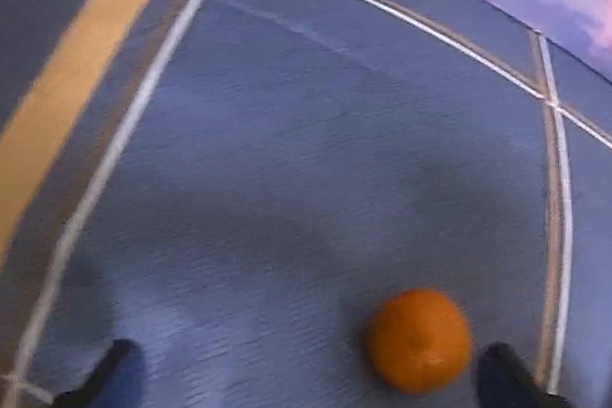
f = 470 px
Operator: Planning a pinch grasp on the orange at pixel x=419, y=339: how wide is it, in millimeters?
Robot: Around 35 mm, I'd say.
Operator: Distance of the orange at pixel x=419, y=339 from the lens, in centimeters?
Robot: Looks like 13.8 cm.
